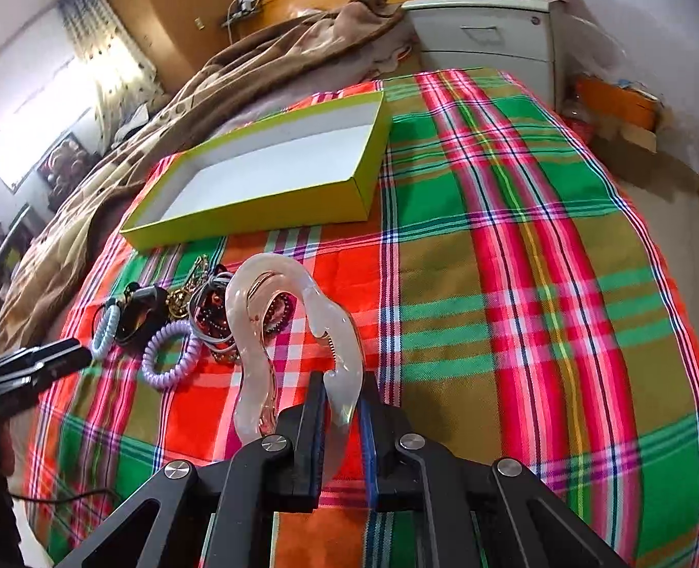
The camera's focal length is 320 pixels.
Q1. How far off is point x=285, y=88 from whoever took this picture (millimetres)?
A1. around 581 millimetres

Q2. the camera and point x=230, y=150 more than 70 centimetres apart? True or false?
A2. false

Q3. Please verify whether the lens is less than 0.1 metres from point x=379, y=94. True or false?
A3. false

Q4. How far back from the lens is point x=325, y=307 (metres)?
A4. around 0.117 metres

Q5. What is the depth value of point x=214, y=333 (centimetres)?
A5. around 17.8 centimetres

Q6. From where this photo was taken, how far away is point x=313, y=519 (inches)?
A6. around 4.1 inches

